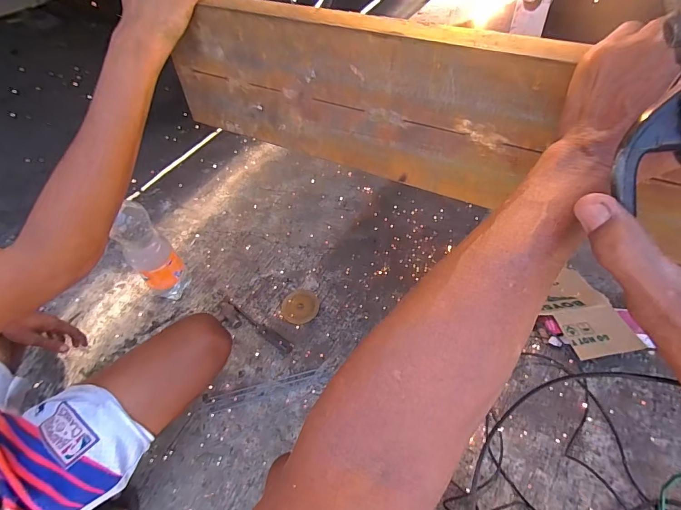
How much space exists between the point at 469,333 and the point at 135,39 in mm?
423

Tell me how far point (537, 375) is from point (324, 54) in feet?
2.623

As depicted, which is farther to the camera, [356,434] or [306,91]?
[306,91]

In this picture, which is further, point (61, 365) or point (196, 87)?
point (61, 365)

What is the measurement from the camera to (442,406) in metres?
0.192

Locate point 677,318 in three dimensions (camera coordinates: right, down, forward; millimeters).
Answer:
(158, 30, 170)

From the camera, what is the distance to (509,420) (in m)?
0.760

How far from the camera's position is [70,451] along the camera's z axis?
506 millimetres

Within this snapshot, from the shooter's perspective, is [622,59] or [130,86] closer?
[622,59]

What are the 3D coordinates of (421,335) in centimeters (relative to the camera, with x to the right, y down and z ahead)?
(4.5, 4.5, 20.3)

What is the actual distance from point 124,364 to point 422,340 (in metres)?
0.534

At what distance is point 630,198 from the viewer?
7.40 inches

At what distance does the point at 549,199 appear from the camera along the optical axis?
23.7 cm

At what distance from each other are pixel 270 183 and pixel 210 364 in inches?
29.85

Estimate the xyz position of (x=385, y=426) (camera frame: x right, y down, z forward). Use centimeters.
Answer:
(2.3, 8.8, 18.6)

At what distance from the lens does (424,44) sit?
0.976ft

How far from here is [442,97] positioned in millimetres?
324

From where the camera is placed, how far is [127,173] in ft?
1.325

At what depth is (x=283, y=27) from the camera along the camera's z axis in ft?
1.142

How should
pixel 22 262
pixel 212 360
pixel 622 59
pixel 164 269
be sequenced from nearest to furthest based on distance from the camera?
pixel 622 59
pixel 22 262
pixel 212 360
pixel 164 269

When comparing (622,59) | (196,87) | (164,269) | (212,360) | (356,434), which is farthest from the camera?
(164,269)

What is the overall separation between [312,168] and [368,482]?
1.207 m

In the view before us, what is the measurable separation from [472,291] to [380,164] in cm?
23.1
